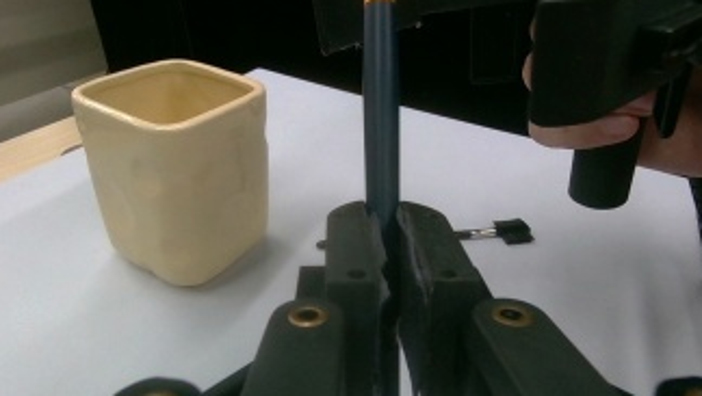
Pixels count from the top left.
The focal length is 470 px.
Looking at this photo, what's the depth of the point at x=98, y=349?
It's roughly 24.1 centimeters from the lens.

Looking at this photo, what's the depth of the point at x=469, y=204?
It's roughly 38.8 centimeters from the lens.

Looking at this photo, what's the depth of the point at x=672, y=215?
It's roughly 39.9 centimeters from the lens.

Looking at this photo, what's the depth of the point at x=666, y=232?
It's roughly 37.8 centimeters from the lens.

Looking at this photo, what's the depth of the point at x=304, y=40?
It's roughly 109.9 centimeters from the lens.

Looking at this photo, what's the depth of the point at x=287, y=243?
It's roughly 32.7 centimeters from the lens.

